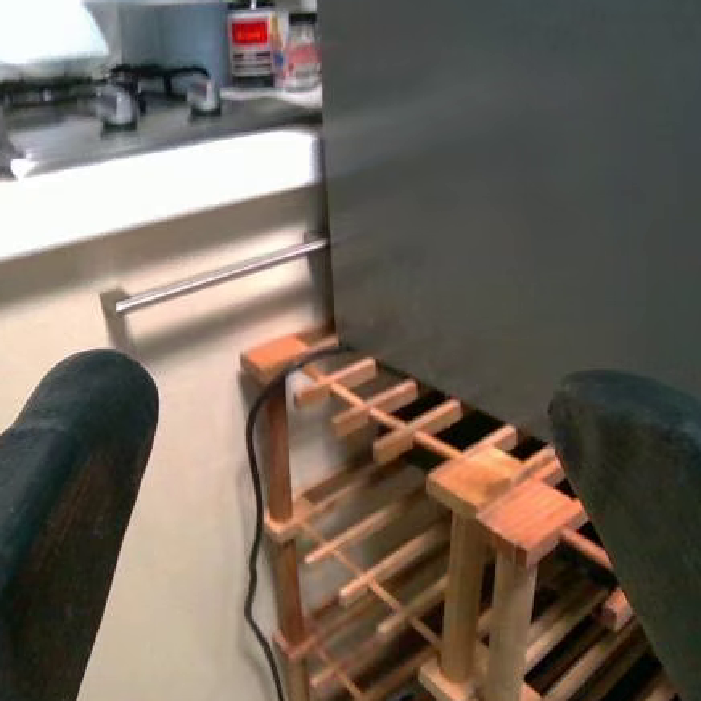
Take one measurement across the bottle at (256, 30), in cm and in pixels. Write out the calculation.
Physical size ≈ 6.1 cm
Endpoints: (229, 30), (277, 30)
Size in pixels = 277 - 229 = 48 px
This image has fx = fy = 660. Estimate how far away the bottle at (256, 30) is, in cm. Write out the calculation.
Distance from the camera = focal length × physical size / size in pixels = 660 × 6.1 / 48 = 83.9 cm
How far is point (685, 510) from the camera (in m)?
0.071
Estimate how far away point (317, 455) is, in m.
0.633
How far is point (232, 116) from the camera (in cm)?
53.4
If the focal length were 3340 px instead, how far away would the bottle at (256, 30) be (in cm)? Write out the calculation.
Distance from the camera = focal length × physical size / size in pixels = 3340 × 6.1 / 48 = 424.5 cm
